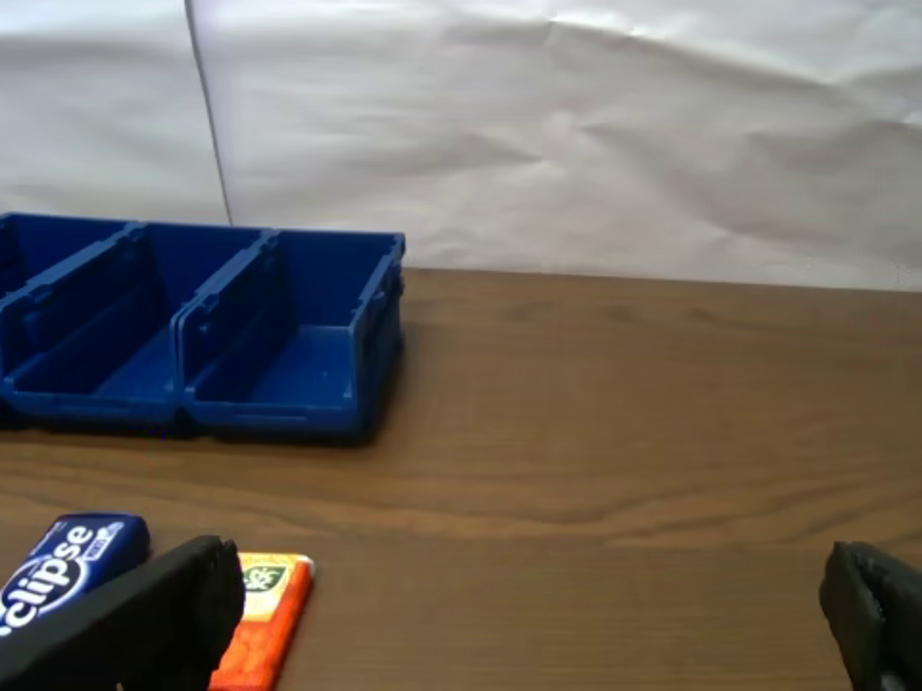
- Would the blue pack near 91,548 survive a crop that discards the right half of the image?
A) no
B) yes
- B
- If one sentence says the orange box near 275,574 is not left of centre and another says the orange box near 275,574 is not right of centre, which sentence is correct, the first or the second?
A) the second
B) the first
- A
- Does hugging the right side of the frame give more or less clearance from the blue pack near 91,548 than hugging the left side?
A) less
B) more
- B
